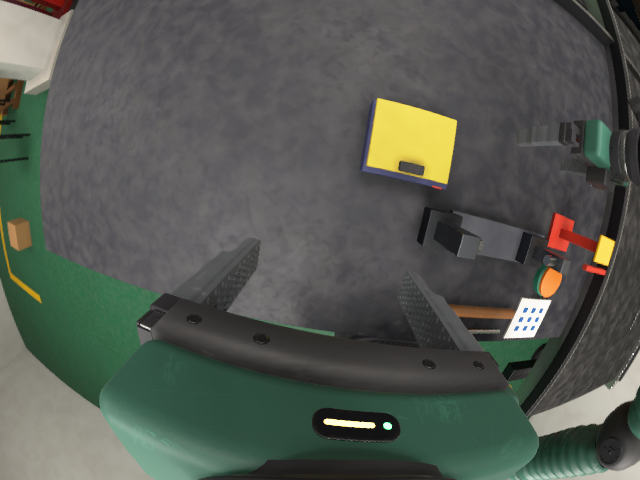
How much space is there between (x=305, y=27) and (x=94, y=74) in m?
0.60

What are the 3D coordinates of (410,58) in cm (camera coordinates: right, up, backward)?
(17.8, 35.7, -38.3)

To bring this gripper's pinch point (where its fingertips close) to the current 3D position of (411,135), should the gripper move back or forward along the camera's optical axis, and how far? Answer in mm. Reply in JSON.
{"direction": "forward", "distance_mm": 194}

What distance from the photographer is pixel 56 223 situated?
51.0 cm

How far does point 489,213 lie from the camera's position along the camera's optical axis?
1.508 ft

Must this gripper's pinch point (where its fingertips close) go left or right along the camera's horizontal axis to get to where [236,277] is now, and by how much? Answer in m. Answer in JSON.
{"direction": "left", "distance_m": 0.055}

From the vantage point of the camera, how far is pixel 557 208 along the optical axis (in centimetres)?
44.3

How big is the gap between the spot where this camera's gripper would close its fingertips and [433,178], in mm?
310

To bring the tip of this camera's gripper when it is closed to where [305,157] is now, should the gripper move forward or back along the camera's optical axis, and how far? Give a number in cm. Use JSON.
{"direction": "forward", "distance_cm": 26.4}

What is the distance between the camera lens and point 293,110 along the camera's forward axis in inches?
16.72

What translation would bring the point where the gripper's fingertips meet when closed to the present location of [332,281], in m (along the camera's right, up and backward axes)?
(0.017, -0.063, -0.329)

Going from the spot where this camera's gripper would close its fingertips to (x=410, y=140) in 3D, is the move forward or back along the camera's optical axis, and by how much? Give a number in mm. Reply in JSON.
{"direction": "forward", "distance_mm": 196}

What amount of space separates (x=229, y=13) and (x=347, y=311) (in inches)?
28.12

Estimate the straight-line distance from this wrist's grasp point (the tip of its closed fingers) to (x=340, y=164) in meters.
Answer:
0.31

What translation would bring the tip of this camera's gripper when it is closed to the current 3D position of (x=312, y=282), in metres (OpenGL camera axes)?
(-0.024, -0.065, -0.332)

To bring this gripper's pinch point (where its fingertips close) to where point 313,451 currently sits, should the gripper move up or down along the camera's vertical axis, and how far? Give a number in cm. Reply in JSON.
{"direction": "down", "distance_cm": 1.6}

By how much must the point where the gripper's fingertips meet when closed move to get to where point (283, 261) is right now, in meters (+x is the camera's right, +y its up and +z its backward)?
(-0.083, -0.021, -0.321)

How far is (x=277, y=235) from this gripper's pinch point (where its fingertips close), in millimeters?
322

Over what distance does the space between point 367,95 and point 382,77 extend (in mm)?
51

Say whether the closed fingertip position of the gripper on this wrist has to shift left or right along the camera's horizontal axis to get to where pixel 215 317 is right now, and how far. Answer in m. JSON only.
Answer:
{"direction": "left", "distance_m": 0.040}
